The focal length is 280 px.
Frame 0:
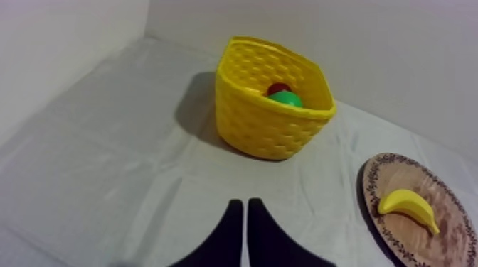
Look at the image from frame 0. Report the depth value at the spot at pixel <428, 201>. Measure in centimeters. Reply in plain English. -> The range from the camera to the spot at pixel <428, 201> is 43.7 cm.
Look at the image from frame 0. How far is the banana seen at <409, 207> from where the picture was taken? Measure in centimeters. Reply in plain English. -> The picture puts the banana seen at <409, 207> at a depth of 38.3 cm.
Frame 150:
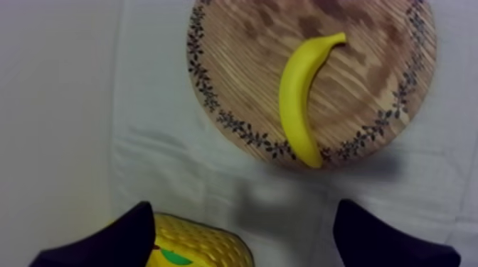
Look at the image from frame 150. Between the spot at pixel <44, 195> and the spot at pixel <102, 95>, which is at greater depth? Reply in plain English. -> Between the spot at pixel <44, 195> and the spot at pixel <102, 95>, the more distant from the lens is the spot at pixel <102, 95>.
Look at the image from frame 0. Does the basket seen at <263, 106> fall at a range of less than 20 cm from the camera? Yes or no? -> No.
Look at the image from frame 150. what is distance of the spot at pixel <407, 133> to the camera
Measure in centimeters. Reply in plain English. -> The camera sees the spot at pixel <407, 133> at a depth of 28.8 cm.
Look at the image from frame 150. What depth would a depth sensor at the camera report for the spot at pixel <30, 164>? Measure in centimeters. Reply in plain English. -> The camera is separated from the spot at pixel <30, 164> by 32.3 cm.
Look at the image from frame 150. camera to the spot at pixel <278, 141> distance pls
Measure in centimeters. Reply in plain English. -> The range from the camera to the spot at pixel <278, 141> is 35.9 cm.
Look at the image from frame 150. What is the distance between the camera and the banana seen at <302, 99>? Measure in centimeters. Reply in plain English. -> The camera's distance to the banana seen at <302, 99> comes out to 31.6 cm.
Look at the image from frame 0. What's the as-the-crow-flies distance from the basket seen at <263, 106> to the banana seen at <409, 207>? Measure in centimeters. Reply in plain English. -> The distance separating the basket seen at <263, 106> and the banana seen at <409, 207> is roughly 30.1 cm.
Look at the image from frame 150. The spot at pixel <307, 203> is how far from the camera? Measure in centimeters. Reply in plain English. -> In camera coordinates, the spot at pixel <307, 203> has a depth of 36.6 cm.
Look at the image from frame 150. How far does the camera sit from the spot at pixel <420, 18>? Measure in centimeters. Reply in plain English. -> The distance from the camera to the spot at pixel <420, 18> is 25.6 cm.
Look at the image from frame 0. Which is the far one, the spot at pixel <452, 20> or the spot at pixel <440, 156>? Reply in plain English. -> Measured from the camera, the farther of the spot at pixel <452, 20> and the spot at pixel <440, 156> is the spot at pixel <440, 156>.
